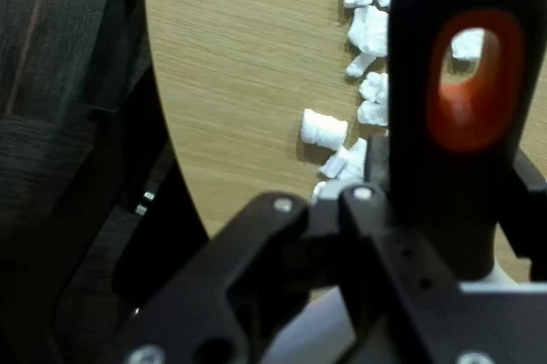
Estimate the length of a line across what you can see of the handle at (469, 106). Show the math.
Real size ≈ 3.4 cm
Endpoints: (391, 88), (525, 120)
Size in the image = √((525 − 391)² + (120 − 88)²) = 138 px
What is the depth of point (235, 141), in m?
0.367
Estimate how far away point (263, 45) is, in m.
0.373
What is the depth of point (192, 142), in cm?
36.2
